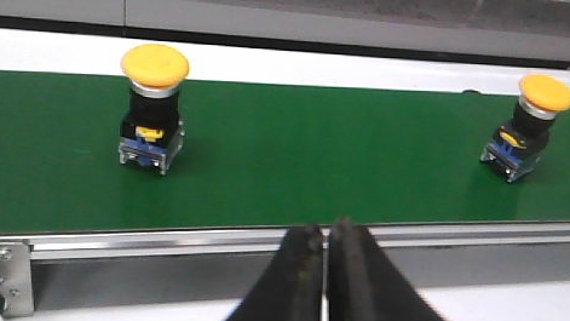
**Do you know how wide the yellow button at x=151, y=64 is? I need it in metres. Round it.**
It's about 0.04 metres across.

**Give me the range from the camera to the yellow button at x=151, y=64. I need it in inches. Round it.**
Looks like 13 inches.

